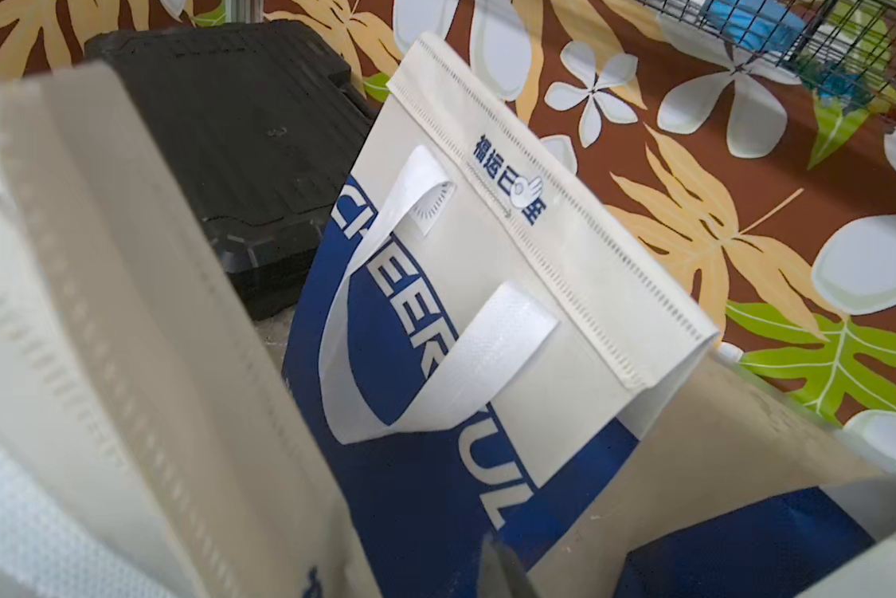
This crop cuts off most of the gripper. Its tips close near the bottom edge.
How far must the jaws travel forward to reach the level of the white handle strap seen at (514, 324)?
5 in

lateral offset of the white handle strap seen at (514, 324) from the gripper fingers?
2 in to the right

